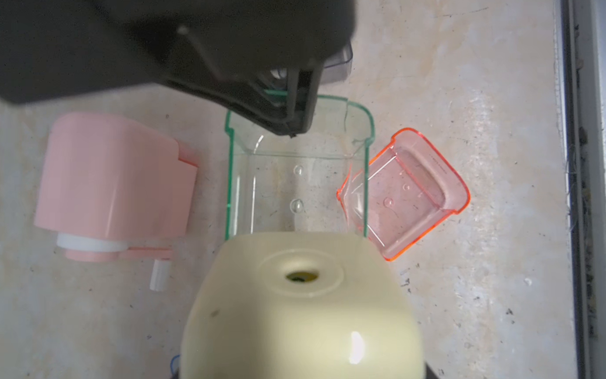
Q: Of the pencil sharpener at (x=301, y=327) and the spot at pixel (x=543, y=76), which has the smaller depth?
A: The pencil sharpener at (x=301, y=327) is the nearer one.
